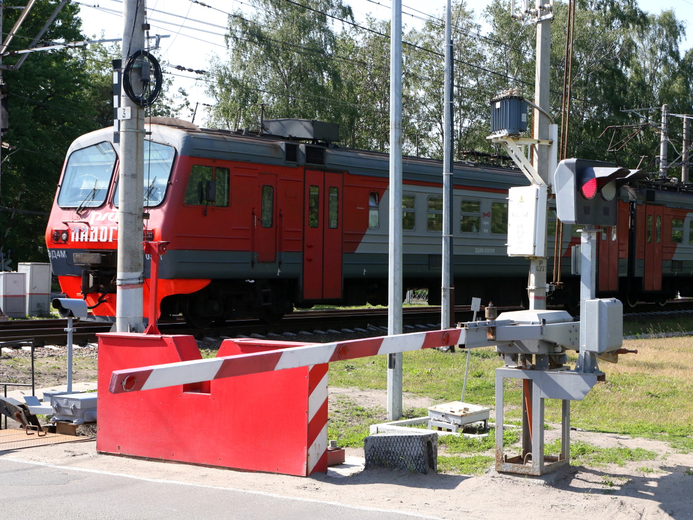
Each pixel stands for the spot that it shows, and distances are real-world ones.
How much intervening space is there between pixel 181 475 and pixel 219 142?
29.0 ft

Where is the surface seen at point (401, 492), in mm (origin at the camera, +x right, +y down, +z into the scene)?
(418, 1773, 6304)

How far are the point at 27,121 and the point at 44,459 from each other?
32755 mm

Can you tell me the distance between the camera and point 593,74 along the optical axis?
45.1 metres

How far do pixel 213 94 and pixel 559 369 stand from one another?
38835mm

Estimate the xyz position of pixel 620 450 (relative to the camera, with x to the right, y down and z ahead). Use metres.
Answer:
(2.46, 1.70, 7.43)

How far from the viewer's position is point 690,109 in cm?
4823

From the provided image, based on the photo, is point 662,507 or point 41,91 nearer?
point 662,507

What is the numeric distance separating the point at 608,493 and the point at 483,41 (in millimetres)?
41566

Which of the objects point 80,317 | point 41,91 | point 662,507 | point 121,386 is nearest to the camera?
point 121,386

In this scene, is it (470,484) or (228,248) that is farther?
(228,248)

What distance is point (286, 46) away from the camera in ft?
137

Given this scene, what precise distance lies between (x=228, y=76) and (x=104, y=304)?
29.5 m

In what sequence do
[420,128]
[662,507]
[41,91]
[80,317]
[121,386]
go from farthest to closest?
[420,128] > [41,91] > [80,317] > [662,507] > [121,386]

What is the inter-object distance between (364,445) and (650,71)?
155 feet

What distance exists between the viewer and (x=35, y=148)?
3753cm

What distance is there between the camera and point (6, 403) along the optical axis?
8717mm

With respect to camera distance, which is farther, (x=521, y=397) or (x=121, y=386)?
(x=521, y=397)

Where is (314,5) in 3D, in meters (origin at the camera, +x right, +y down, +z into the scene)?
(-1.69, -13.55, 43.85)

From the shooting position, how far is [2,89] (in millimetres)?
19901

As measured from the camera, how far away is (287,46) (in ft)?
136

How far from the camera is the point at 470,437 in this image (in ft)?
26.2

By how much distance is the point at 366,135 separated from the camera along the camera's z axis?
45836 millimetres
